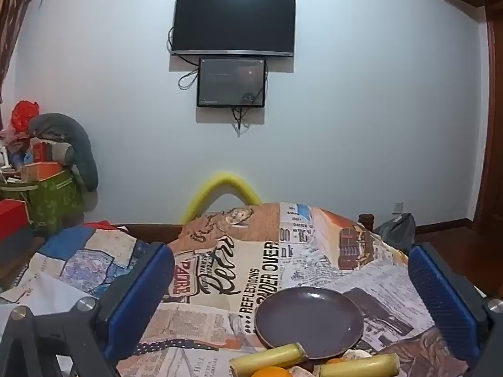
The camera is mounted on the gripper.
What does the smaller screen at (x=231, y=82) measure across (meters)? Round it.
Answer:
About 0.40 m.
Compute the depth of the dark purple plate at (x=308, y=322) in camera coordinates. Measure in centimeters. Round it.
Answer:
Depth: 46 cm.
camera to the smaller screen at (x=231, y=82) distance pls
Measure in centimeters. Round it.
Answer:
It's about 154 cm away.
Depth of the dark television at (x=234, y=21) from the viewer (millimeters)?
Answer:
About 1480 mm.
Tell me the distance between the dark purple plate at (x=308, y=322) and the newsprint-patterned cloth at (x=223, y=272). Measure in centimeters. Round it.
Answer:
That's roughly 27 cm.
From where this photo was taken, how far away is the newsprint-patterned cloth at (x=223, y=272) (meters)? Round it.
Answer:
0.64 m, roughly.
